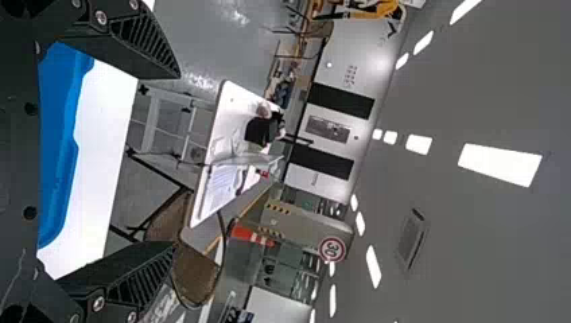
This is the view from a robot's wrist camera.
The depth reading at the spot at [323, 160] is 32 feet.
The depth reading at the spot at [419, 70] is 22 feet.
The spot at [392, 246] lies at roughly 16 feet from the camera.
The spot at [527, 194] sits 7 feet from the camera.
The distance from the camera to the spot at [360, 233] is 24 feet.
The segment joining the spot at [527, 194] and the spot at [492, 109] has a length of 4 feet.
